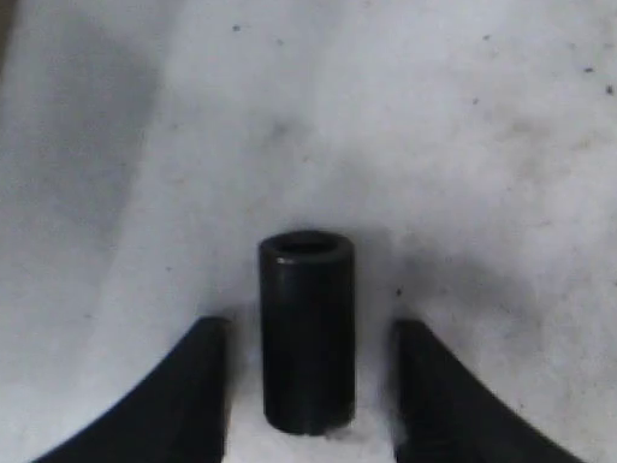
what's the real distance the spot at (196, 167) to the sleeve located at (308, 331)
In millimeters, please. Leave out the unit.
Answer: 38
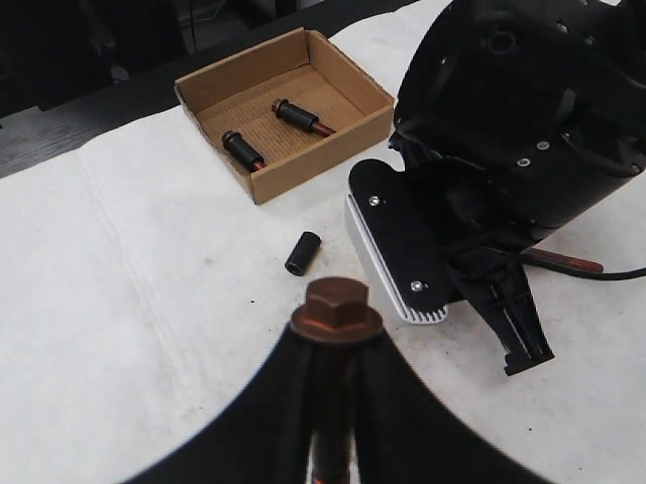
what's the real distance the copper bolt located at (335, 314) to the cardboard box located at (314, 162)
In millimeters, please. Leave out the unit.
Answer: 346
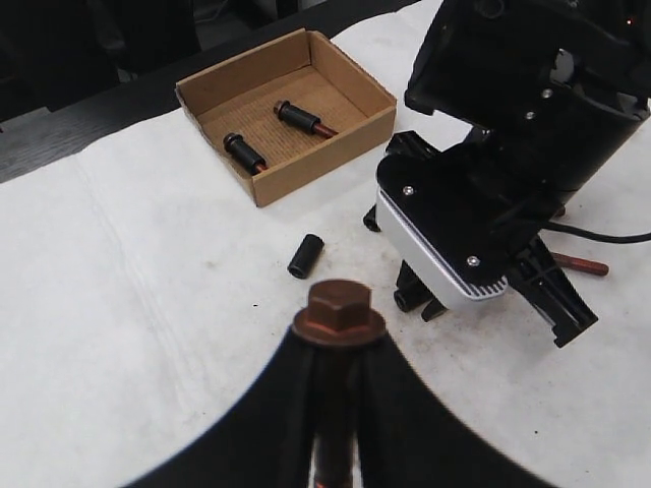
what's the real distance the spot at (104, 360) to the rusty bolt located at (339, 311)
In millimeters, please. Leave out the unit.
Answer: 316
